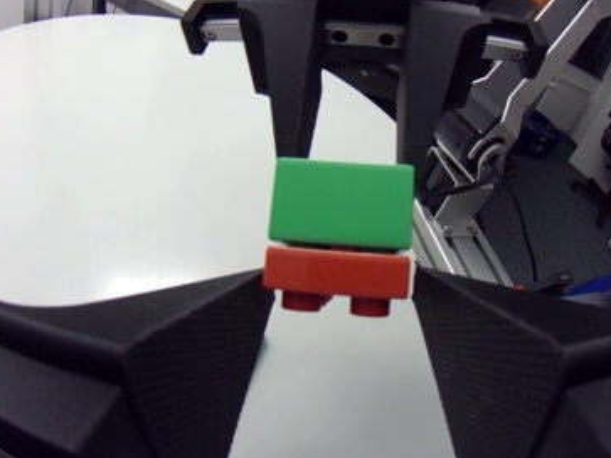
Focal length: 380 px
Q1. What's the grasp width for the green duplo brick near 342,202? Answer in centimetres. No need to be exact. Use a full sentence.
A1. For the green duplo brick near 342,202, the width is 2 centimetres.

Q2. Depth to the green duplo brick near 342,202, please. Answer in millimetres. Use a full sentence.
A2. The green duplo brick near 342,202 has a depth from the camera of 84 millimetres.

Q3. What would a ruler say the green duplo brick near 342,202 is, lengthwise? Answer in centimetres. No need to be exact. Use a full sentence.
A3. At full length, the green duplo brick near 342,202 measures close to 3 centimetres.

